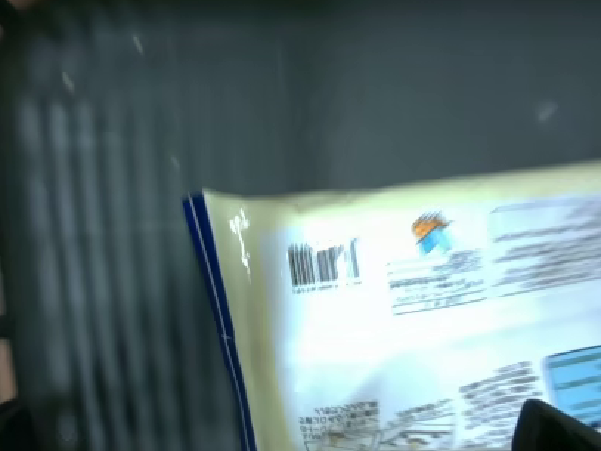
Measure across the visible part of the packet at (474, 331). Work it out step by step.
Physical size ≈ 12.1 cm
Opposite edges: (457, 179), (487, 448)
Size in pixels = √((487 - 457)² + (448 - 179)²) = 271 px
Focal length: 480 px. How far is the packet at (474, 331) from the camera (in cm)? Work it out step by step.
Depth = focal length × physical size / size in pixels = 480 × 12.1 / 271 = 21.4 cm
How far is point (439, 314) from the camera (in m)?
0.208
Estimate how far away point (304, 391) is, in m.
0.209
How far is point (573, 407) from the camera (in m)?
0.214
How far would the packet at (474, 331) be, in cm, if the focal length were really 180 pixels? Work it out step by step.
Depth = focal length × physical size / size in pixels = 180 × 12.1 / 271 = 8.0 cm
